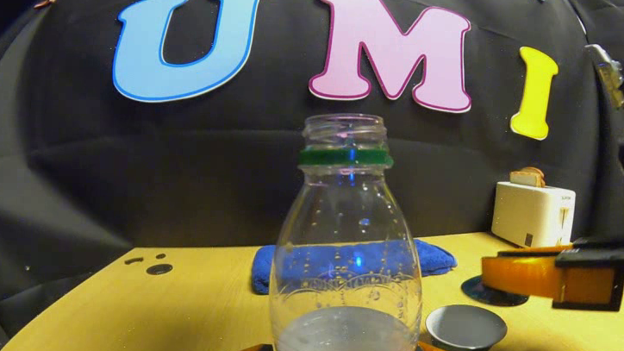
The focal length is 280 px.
The point at (x=277, y=110) or the point at (x=384, y=304): which one is nearer the camera?
The point at (x=384, y=304)
What's the distance to the point at (x=136, y=295) from the camera position? Roughly is fine.
312 mm
How much distance separates the camera from the point at (x=443, y=168)? Roughly is fine.
561 mm
Okay, how far behind the point at (x=116, y=309) does the point at (x=424, y=73) sit? Roughly is fine.
235 mm
depth from camera for the point at (x=246, y=125)
Roughly is fine.
476 mm
